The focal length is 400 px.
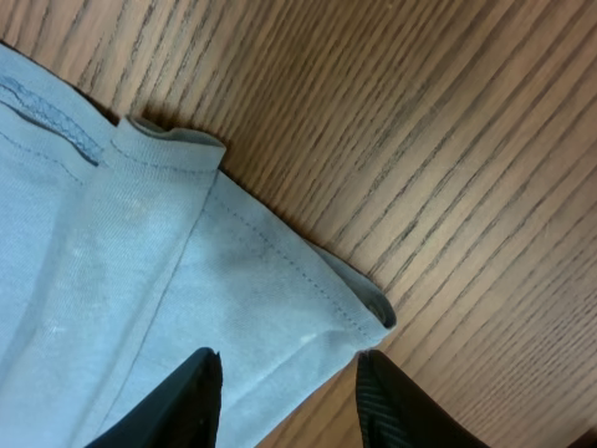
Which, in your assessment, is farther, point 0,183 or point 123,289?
point 123,289

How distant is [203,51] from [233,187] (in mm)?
45

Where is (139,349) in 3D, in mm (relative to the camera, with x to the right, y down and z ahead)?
(-67, 53, 169)

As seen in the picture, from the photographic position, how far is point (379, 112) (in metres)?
0.14

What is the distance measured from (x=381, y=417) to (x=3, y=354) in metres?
0.17

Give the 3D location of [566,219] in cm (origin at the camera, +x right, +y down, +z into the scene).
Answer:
(10.5, -0.2, 16.0)

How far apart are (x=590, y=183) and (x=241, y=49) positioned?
136 millimetres

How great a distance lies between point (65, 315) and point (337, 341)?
0.370ft

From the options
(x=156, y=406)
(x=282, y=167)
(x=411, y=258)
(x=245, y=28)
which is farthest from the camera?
(x=411, y=258)

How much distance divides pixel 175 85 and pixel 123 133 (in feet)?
0.08

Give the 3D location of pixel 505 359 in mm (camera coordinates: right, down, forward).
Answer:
(96, 63, 190)

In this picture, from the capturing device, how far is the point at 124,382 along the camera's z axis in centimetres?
17.6

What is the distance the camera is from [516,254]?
165mm

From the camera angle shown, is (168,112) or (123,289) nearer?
(168,112)

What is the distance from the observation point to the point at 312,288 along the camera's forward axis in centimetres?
16.3

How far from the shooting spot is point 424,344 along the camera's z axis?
7.15 inches

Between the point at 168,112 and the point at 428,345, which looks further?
the point at 428,345

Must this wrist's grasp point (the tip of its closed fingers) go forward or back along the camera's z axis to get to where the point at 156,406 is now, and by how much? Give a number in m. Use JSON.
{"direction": "back", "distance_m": 0.031}

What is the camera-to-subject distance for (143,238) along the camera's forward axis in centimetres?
14.7

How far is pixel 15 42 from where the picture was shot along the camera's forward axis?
11.6cm

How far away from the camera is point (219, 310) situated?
0.538 feet

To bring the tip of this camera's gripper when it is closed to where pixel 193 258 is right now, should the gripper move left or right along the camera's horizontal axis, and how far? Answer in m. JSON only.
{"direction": "left", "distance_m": 0.037}

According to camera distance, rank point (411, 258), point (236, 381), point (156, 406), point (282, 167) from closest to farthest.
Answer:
point (156, 406)
point (282, 167)
point (411, 258)
point (236, 381)

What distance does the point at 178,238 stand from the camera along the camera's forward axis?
0.487 ft

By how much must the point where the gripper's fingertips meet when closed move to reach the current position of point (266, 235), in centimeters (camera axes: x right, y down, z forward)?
(-0.9, -3.0, 5.6)

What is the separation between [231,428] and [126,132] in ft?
0.48

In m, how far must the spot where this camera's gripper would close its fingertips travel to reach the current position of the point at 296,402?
0.11
